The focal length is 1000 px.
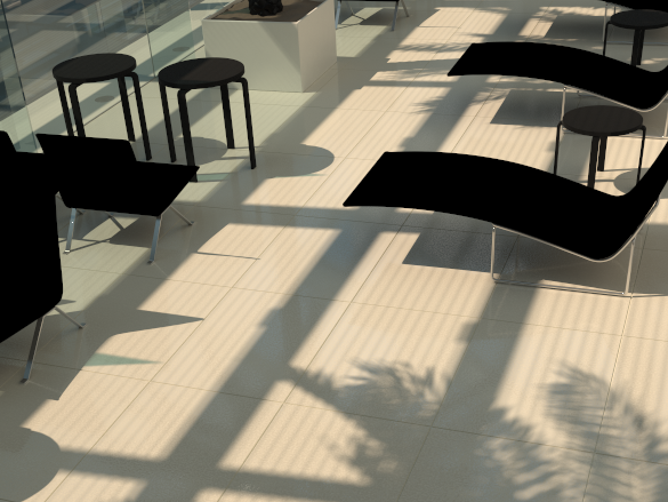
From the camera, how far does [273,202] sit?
304 inches

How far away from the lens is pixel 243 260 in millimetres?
6886

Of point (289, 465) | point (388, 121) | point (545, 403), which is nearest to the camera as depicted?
point (289, 465)

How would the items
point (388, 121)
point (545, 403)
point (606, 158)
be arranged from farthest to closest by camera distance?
point (388, 121), point (606, 158), point (545, 403)

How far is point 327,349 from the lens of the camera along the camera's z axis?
19.0ft

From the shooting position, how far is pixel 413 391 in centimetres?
536

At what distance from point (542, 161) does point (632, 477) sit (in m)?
3.91

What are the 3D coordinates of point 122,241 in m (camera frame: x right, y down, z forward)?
(-1.52, -0.06, 7.26)

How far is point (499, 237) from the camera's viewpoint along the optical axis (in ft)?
22.9

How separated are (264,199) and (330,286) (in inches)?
60.2

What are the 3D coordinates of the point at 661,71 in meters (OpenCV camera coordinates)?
(2.82, -1.51, 9.04)

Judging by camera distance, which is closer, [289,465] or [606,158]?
[289,465]

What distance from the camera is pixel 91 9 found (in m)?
9.56

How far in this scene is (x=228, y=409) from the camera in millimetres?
5294

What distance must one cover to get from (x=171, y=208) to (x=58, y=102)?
8.49 feet

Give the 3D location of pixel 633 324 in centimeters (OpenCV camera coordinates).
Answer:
(174, 43, 586)

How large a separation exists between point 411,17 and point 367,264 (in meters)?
6.16

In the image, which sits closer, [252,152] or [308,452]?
[308,452]

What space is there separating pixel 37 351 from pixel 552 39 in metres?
7.10

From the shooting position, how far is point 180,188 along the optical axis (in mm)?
7264

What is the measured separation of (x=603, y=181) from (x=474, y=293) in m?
1.98

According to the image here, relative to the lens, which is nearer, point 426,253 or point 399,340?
point 399,340

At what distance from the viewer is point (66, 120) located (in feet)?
28.7
